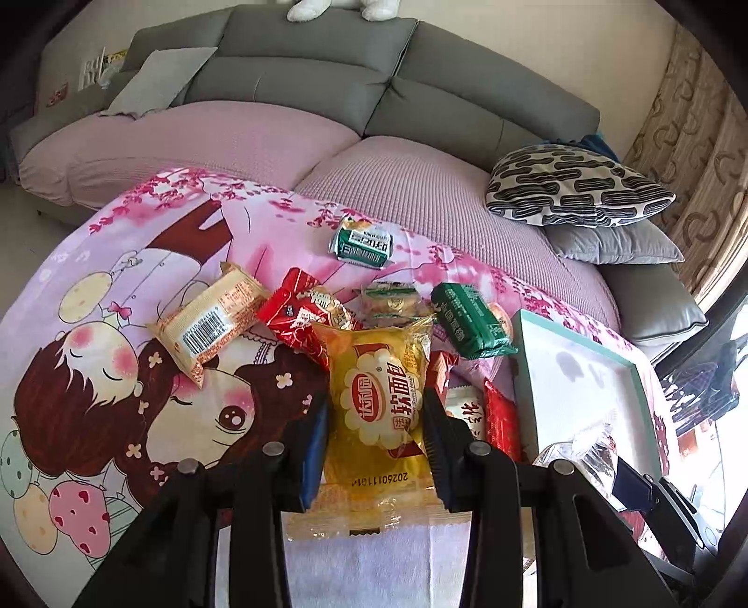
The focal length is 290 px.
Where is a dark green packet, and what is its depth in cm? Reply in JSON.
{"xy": [476, 332], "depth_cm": 21.6}
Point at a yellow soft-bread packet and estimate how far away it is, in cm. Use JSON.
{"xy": [377, 368], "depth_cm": 11.5}
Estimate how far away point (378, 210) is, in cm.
42.2
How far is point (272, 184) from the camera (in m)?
0.426
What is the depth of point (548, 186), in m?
0.441
